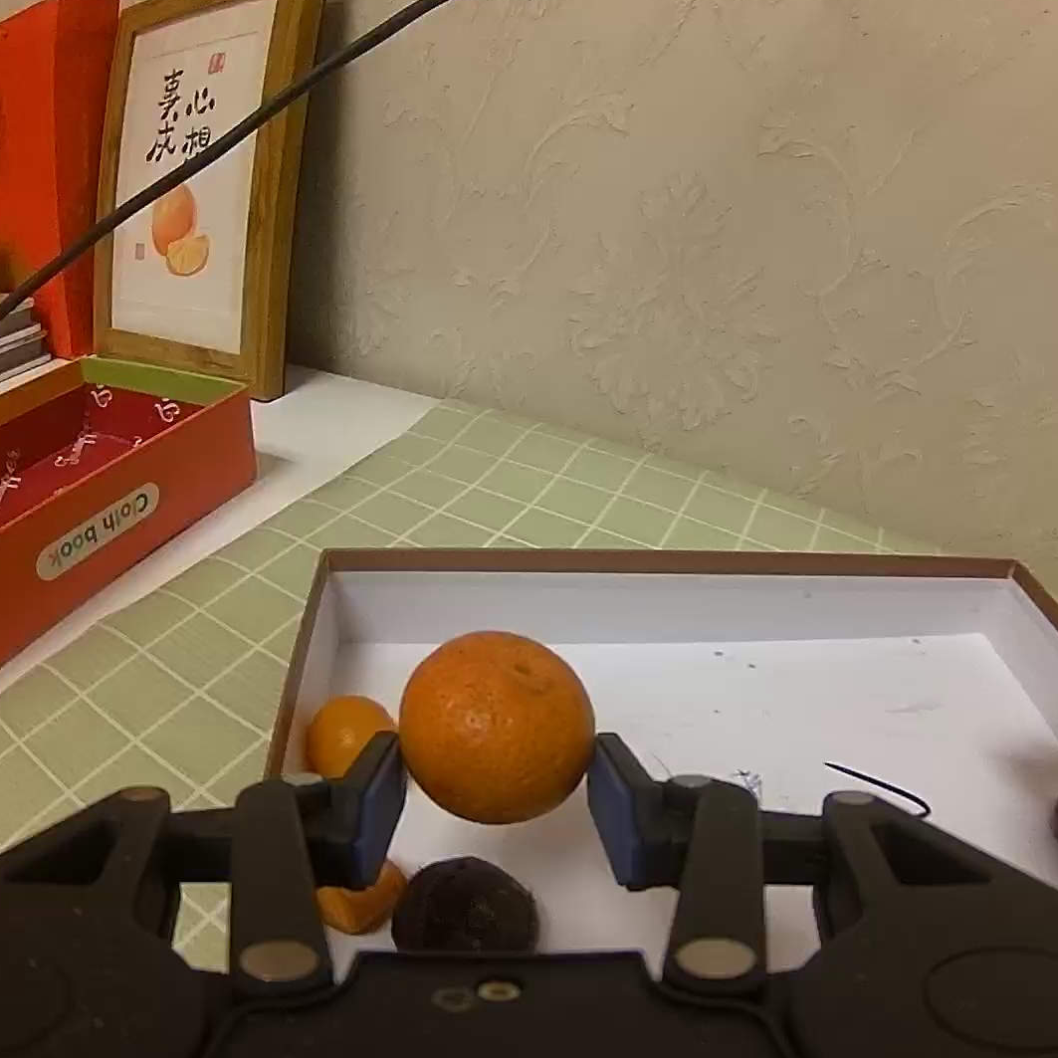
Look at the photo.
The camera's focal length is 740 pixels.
As seen in the frame, should the dark round fruit at [460, 906] be carried up or down to reach the small orange fruit at [499, 722]? up
The camera is staying still. Which way should the shallow white-lined box at [742, 668] move so it's centred from side to side in the photo? left
right or left: where does the shallow white-lined box at [742, 668] have to go to get to the dark round fruit at [460, 906]? left
left or right: which way does the small orange fruit at [499, 722] go to reach the shallow white-lined box at [742, 668]? right
